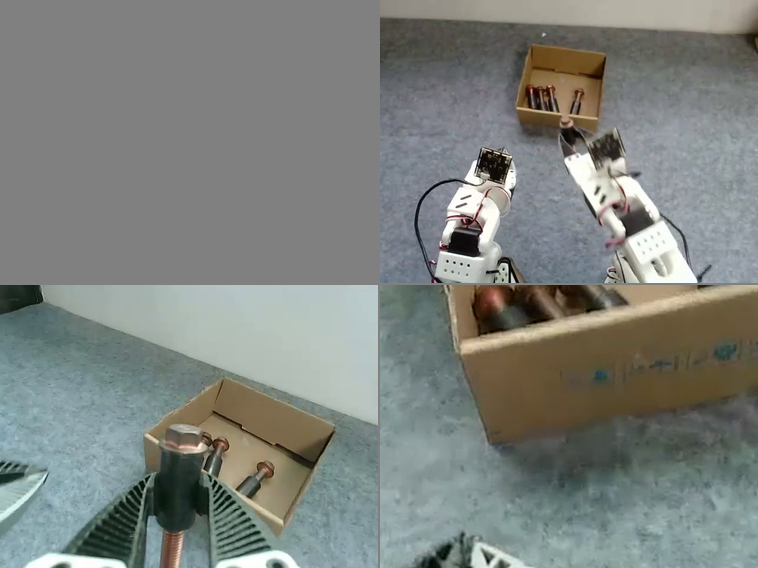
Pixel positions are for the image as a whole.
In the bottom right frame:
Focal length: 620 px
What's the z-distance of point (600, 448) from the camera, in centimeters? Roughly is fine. 24
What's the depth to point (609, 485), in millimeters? 226
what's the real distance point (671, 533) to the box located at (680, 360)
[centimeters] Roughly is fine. 6
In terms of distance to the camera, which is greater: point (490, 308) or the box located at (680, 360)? point (490, 308)
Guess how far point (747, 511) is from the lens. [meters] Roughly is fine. 0.21
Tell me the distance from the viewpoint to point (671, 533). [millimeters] 212
